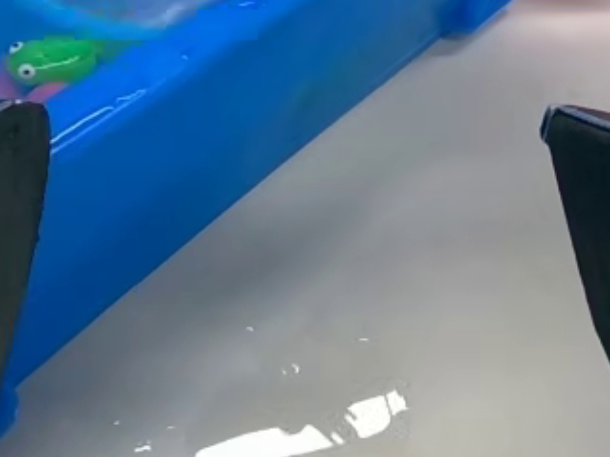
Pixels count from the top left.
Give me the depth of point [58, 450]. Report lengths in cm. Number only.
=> 17.0
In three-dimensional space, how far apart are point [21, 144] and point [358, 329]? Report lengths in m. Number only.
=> 0.134
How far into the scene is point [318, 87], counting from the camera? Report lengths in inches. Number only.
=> 8.0
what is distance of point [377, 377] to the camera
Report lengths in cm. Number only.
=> 19.7
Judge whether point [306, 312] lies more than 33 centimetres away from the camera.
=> no
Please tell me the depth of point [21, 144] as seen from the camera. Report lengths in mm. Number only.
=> 84
